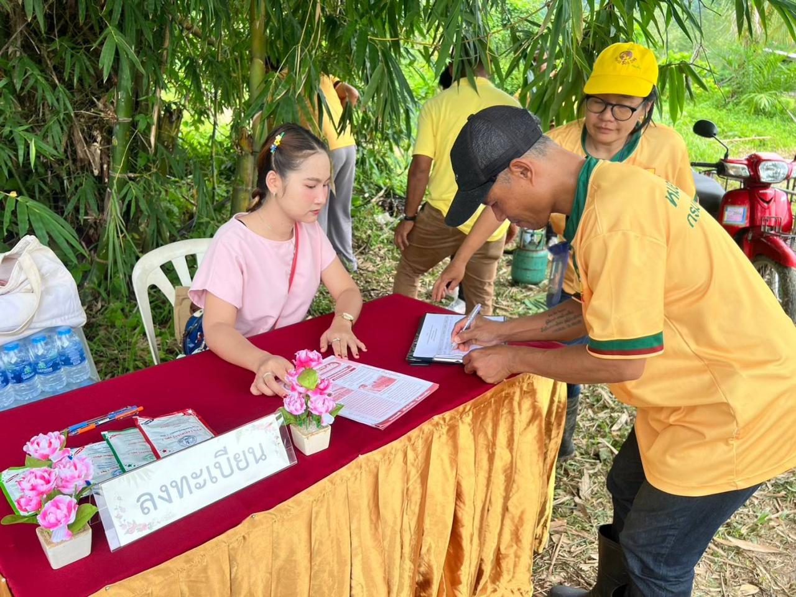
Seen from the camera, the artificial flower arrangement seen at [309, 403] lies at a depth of 1.39 m.
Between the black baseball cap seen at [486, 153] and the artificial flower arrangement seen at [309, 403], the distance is 0.52 m.
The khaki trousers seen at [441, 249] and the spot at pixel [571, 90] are 0.70 m apart.
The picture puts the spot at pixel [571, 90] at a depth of 2.54 m.
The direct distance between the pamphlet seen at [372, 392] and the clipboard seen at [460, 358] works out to 0.24 m.
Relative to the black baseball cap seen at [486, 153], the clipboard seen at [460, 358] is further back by 0.41 m.
